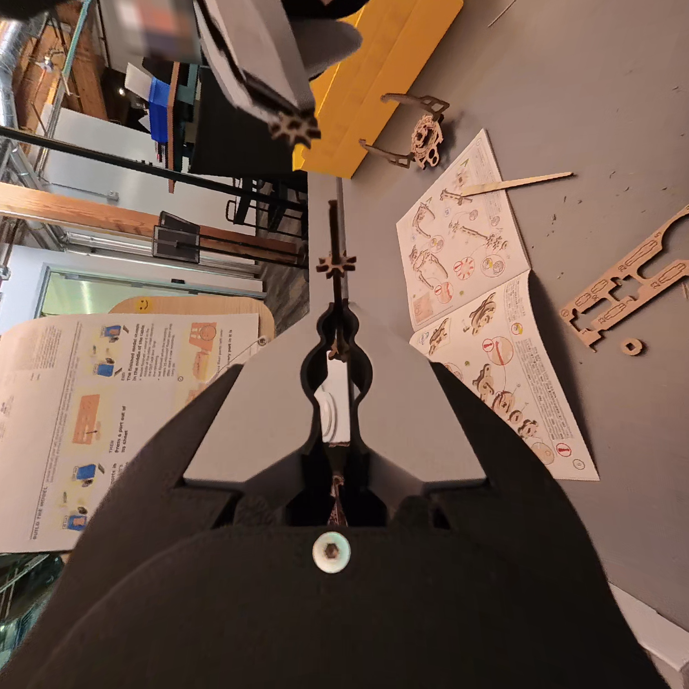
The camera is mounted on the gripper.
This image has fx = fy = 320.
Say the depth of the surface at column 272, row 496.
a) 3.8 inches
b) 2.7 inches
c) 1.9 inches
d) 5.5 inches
b) 2.7 inches

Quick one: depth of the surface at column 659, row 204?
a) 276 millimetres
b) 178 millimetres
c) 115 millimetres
b) 178 millimetres

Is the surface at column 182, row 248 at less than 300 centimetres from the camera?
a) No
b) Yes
b) Yes

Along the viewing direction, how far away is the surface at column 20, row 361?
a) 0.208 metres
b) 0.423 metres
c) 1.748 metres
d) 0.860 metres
b) 0.423 metres

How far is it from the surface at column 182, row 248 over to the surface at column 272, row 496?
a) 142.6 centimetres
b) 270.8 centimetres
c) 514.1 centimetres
b) 270.8 centimetres

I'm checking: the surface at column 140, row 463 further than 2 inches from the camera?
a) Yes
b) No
a) Yes

